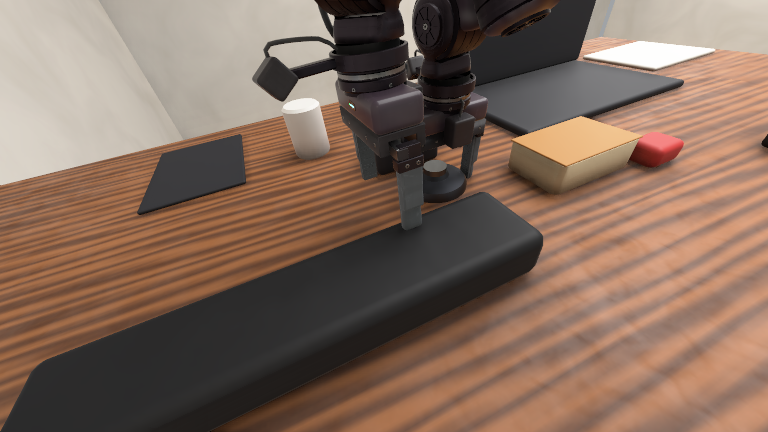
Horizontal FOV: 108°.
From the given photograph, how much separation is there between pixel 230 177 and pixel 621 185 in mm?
650

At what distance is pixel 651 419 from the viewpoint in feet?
0.675

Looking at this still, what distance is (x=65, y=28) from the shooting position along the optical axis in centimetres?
131.3

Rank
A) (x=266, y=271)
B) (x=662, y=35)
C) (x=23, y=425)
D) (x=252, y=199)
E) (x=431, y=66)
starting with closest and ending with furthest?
(x=23, y=425) → (x=431, y=66) → (x=266, y=271) → (x=252, y=199) → (x=662, y=35)

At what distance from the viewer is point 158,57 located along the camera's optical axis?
2.080 meters

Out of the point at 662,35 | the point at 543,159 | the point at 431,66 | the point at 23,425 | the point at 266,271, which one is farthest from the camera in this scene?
the point at 662,35

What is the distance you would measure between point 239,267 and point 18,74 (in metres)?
1.342

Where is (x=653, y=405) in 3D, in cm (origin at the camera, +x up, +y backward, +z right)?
(-14.3, -21.2, 20.4)

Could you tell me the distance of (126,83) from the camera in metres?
1.714

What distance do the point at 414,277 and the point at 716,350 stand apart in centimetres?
25.9

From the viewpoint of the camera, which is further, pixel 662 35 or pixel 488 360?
pixel 662 35

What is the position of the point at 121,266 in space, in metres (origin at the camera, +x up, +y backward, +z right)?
(-0.070, -0.388, -0.364)

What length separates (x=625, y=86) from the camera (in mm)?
641

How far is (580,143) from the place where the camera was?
0.408m

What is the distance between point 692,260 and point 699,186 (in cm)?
16.3

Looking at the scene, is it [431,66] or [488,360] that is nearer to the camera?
[488,360]

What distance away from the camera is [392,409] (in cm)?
22.7

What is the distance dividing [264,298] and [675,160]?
24.30 inches

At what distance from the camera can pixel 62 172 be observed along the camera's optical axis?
2.127 ft

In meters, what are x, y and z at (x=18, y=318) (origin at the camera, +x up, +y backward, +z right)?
(-0.124, -0.338, -0.441)

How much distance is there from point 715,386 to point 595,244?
0.497 ft

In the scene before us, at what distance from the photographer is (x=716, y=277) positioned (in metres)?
0.285
